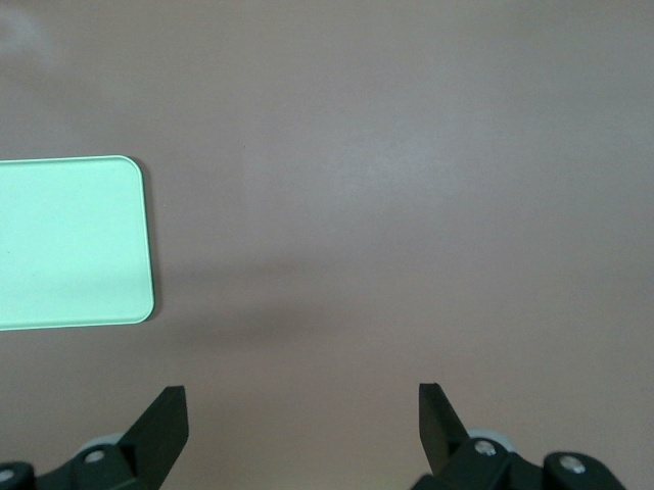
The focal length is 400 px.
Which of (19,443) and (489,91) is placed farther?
(19,443)

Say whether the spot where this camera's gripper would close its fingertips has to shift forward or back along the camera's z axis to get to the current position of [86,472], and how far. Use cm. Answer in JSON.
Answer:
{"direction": "back", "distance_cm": 6.7}

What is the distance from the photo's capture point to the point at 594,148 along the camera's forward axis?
620 mm

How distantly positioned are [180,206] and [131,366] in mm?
279

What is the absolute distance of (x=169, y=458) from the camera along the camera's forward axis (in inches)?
5.12

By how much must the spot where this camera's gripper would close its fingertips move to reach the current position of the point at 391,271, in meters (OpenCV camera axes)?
(0.111, -0.021, 0.473)

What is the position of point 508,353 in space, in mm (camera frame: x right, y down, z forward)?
(297, 178, 653)

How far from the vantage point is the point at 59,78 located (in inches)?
23.62

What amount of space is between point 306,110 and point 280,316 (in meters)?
0.329

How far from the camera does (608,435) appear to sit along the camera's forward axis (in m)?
0.671

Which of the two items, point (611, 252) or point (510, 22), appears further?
point (611, 252)

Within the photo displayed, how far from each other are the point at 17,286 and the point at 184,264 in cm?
26.8

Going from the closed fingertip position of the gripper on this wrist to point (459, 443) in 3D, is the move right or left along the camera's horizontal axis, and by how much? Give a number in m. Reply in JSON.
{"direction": "right", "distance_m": 0.048}

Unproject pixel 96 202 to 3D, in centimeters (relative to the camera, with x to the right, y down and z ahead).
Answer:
(-36.5, -6.9, 61.6)

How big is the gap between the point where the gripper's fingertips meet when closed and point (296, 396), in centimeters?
53.0

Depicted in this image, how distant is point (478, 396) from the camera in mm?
661

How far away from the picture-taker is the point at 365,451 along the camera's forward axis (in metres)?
0.668

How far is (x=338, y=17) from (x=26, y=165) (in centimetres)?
53.4

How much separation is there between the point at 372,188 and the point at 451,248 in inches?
6.28

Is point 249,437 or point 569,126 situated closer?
point 569,126

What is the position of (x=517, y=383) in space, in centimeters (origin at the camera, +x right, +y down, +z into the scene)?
(31.6, 23.0, 65.9)

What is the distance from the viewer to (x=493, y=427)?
0.666 meters

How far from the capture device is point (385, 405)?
0.660m

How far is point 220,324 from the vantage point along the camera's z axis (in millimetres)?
642

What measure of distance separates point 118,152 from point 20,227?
0.195 metres
